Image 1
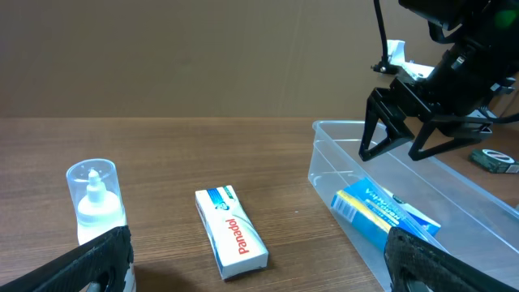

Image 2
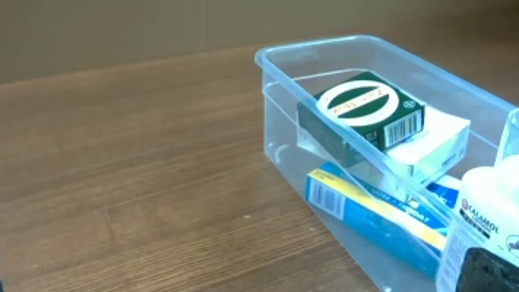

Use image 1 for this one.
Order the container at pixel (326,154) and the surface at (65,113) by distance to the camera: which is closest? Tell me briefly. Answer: The container at pixel (326,154) is nearer the lens.
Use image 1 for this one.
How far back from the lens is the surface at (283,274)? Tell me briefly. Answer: I'd estimate 0.282 m.
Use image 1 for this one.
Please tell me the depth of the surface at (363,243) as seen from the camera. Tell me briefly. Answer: The camera is 0.325 m from the surface at (363,243).
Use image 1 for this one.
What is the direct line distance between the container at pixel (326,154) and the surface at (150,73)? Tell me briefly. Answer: Estimated: 0.390 m.
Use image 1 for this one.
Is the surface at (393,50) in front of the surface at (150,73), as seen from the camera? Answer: Yes.
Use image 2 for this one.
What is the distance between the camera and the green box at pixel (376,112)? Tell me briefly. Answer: I'd say 0.328 m.
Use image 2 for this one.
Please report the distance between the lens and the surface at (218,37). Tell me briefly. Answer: It's 0.652 m away.
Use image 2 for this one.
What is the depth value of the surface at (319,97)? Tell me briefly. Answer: Around 0.354 m.
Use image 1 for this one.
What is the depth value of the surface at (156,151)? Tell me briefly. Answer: Roughly 0.468 m from the viewpoint.
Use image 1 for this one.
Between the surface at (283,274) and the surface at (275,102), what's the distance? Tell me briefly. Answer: It's about 0.438 m.
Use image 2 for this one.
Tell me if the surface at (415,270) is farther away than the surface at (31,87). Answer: No.
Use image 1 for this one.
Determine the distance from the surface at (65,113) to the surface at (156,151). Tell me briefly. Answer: Estimated: 0.236 m.
